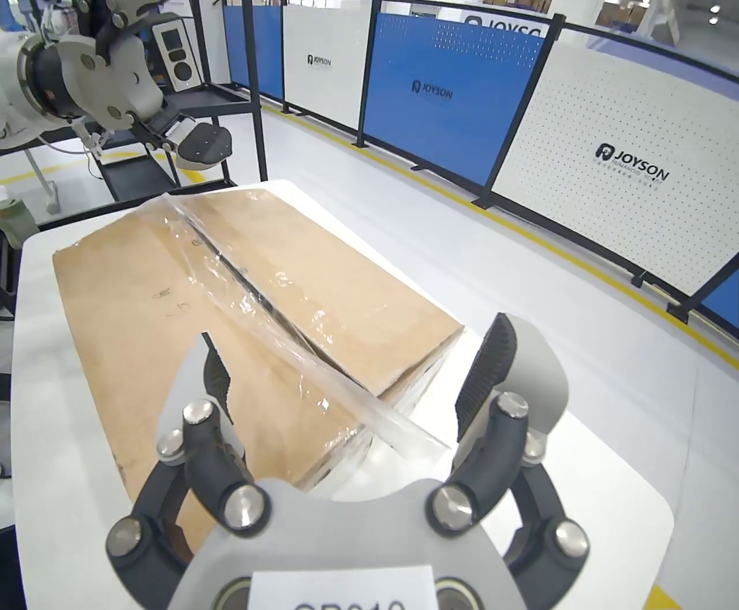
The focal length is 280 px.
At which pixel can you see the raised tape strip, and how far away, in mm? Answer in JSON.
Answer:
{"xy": [346, 388], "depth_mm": 181}

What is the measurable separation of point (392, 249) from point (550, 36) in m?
1.566

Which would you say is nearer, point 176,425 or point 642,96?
point 176,425

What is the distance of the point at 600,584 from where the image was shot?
0.798 ft

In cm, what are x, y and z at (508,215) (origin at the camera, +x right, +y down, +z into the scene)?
(116.7, -67.2, 219.3)

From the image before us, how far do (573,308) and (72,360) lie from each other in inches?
75.42

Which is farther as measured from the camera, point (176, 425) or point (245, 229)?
point (245, 229)

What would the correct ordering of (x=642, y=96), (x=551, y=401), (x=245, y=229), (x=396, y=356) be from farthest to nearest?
(x=642, y=96), (x=245, y=229), (x=396, y=356), (x=551, y=401)

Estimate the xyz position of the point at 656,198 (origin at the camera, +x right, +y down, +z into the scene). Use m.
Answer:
(1.733, -0.600, 1.506)

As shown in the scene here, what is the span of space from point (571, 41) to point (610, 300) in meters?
1.516

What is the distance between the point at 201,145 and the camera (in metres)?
0.259

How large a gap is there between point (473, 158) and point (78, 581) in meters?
2.600

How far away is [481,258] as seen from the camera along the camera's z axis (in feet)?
5.604

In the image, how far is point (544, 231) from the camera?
81.51 inches

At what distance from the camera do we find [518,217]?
2159 mm

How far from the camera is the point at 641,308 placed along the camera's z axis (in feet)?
5.164

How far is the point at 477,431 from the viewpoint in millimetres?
73

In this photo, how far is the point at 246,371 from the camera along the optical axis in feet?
0.613
